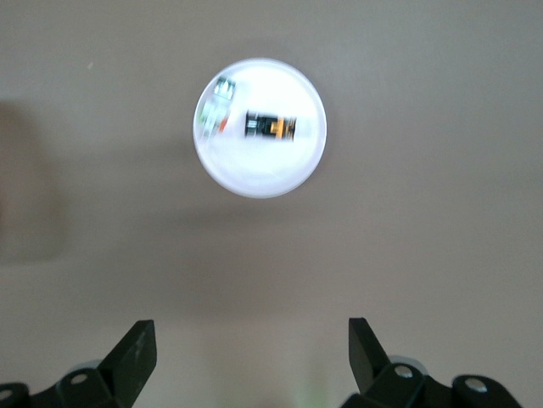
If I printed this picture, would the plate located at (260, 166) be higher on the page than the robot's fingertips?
yes
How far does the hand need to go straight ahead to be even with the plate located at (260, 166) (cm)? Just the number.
33.0
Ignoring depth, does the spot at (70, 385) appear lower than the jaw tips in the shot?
yes
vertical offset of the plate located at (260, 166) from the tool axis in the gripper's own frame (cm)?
up 7.9
